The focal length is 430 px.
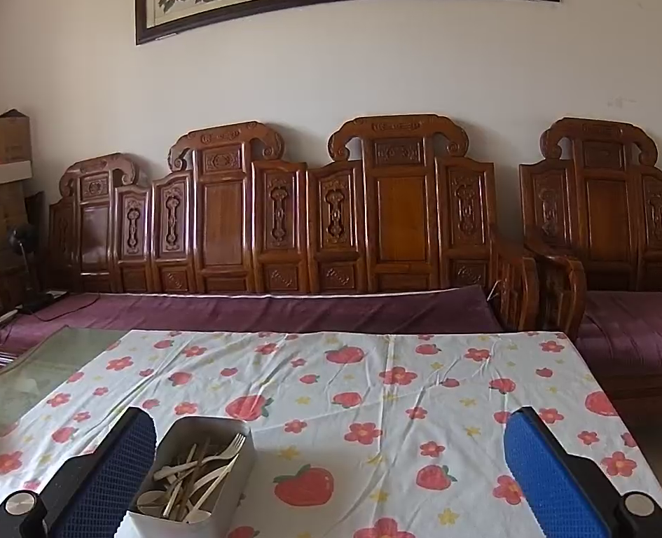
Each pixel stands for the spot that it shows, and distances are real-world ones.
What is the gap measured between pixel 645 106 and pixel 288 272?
163.6 cm

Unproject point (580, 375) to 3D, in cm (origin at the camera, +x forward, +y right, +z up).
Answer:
(70.6, 47.6, -19.6)

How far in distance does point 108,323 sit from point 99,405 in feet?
2.71

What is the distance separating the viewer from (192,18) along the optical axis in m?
1.59

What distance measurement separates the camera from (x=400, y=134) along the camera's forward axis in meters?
1.54

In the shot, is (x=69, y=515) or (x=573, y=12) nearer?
(x=69, y=515)

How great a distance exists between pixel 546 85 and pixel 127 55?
1835 mm

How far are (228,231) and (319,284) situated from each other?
16.99 inches

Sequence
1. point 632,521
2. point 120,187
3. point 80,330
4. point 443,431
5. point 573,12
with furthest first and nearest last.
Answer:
point 120,187
point 573,12
point 80,330
point 443,431
point 632,521

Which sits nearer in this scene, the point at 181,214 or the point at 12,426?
the point at 12,426

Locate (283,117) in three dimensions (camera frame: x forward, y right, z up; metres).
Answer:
(1.659, -0.190, 0.612)

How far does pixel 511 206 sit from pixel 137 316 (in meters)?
1.48

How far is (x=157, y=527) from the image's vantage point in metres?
0.40

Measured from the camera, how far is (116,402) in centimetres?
73.4

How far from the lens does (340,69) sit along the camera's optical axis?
5.141 ft

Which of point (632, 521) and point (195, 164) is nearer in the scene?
point (632, 521)

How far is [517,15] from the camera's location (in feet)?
4.47

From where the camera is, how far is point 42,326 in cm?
143.3

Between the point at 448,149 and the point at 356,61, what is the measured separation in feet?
1.63

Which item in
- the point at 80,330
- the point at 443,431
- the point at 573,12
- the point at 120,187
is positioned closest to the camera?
the point at 443,431

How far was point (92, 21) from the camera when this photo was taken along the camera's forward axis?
66.65 inches

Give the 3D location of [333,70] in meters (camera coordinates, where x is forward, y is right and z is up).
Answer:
(1.573, 0.011, 0.782)

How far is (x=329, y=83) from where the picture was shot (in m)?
1.59
